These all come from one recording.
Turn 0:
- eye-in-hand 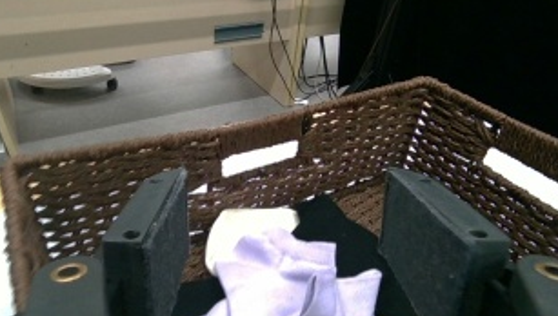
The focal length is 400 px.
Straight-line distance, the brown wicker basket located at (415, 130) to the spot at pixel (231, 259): 24.4 centimetres.
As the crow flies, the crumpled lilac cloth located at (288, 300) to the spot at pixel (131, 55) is 136.5 centimetres.
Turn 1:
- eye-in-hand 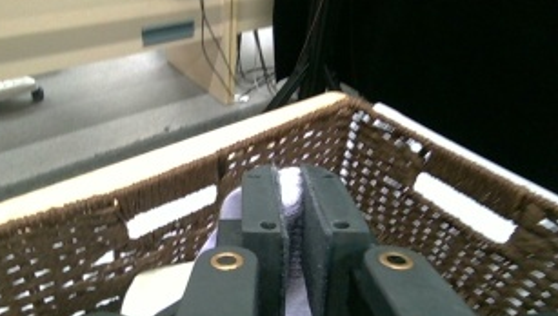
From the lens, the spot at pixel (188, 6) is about 149.2 centimetres away.
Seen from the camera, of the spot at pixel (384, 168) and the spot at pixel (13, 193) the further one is the spot at pixel (13, 193).
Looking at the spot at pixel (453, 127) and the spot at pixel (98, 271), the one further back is the spot at pixel (453, 127).
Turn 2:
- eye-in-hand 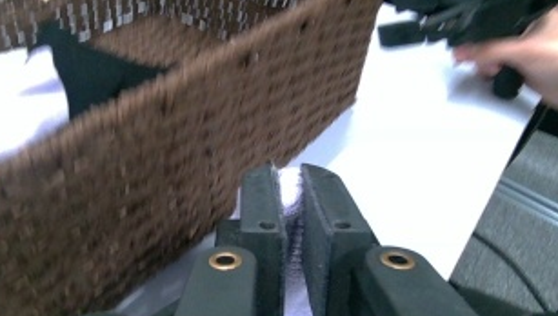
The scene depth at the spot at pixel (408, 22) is 35.3 centimetres.
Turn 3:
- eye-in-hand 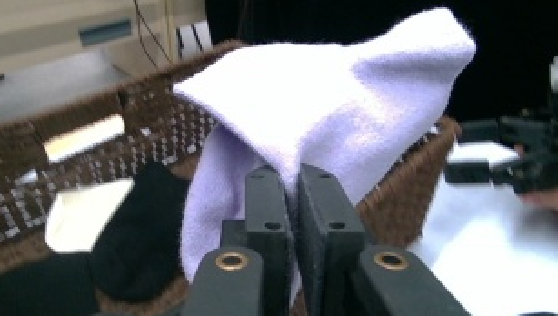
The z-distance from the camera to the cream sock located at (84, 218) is 33.7 centimetres.
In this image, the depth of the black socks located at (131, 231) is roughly 32.1 centimetres.
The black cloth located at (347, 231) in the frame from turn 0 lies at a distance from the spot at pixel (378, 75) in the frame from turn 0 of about 138.8 centimetres.
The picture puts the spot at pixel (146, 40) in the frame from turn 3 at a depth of 169.9 centimetres.
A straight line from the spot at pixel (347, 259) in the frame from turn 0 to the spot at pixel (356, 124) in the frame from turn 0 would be 13.8 centimetres long.
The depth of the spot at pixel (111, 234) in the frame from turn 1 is 26.5 centimetres.
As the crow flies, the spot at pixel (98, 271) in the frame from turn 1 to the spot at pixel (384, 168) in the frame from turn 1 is 25.5 centimetres.
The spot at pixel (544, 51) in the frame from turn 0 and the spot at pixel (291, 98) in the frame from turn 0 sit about 99.5 centimetres from each other.
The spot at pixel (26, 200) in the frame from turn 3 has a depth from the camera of 33.1 centimetres.
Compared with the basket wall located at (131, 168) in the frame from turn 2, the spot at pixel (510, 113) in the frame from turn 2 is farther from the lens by 22.3 centimetres.
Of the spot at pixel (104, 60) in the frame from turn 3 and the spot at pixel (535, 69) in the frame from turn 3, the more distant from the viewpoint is the spot at pixel (104, 60) in the frame from turn 3.
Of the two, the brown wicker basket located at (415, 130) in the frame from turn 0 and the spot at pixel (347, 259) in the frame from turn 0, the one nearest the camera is the spot at pixel (347, 259) in the frame from turn 0.
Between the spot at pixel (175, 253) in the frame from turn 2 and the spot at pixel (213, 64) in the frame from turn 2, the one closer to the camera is the spot at pixel (213, 64) in the frame from turn 2.
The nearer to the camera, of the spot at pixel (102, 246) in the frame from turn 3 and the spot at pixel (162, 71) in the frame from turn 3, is the spot at pixel (102, 246) in the frame from turn 3.
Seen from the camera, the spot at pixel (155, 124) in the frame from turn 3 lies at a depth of 40.7 centimetres.
